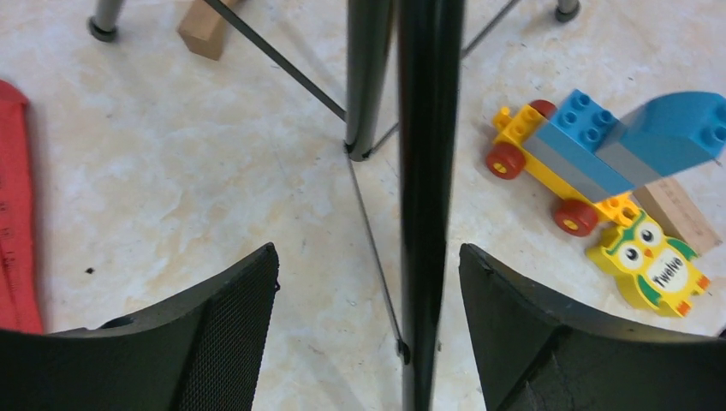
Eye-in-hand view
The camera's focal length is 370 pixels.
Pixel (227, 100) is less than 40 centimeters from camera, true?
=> yes
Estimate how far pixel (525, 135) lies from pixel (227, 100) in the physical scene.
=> 22.3 centimeters
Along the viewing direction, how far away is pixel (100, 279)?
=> 24.8 centimeters
